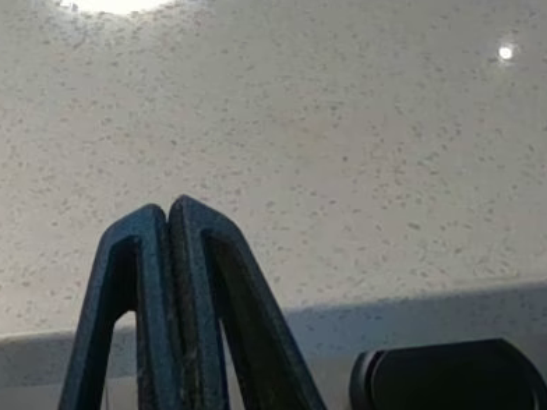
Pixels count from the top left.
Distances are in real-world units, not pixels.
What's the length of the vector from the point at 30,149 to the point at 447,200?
About 198 millimeters
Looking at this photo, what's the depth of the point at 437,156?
About 439 millimeters
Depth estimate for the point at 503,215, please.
About 414 millimeters
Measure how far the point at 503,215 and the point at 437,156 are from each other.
About 44 millimeters
